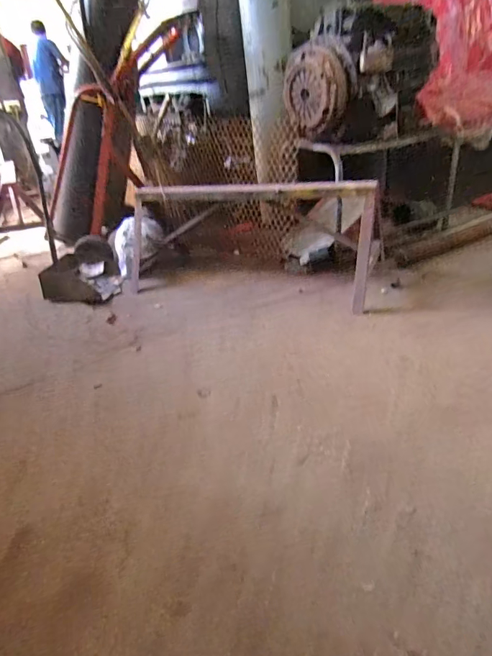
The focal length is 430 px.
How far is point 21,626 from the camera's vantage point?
0.697m

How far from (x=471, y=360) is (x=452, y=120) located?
1644 mm

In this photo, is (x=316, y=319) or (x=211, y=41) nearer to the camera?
(x=316, y=319)

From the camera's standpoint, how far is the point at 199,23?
2.292m

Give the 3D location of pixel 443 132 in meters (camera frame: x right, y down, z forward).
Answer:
(0.979, -0.969, 2.122)

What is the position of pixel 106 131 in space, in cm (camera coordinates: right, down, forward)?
(-69.8, -98.7, 214.6)

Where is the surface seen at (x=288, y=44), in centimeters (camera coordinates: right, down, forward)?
(22.8, -150.9, 228.0)

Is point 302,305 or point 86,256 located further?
point 86,256

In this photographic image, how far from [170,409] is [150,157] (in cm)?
167.0

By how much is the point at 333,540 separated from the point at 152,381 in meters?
0.742

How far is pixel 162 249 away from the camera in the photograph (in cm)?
212.8

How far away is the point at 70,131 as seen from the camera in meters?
2.070

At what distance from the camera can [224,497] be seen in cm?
90.6

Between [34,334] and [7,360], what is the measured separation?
0.577 ft

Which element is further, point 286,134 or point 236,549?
point 286,134

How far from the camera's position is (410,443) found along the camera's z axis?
1.022 m

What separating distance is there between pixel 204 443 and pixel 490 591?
638mm

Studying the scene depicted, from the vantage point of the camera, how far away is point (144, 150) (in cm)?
234.4

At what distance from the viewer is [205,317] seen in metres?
1.731

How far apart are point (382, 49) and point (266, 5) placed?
79.9 centimetres

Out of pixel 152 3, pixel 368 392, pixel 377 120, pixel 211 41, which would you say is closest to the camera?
pixel 368 392

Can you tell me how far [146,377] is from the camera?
135.8 centimetres

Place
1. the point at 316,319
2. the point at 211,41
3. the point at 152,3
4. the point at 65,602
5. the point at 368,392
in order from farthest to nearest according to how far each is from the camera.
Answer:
the point at 211,41 > the point at 152,3 > the point at 316,319 > the point at 368,392 > the point at 65,602
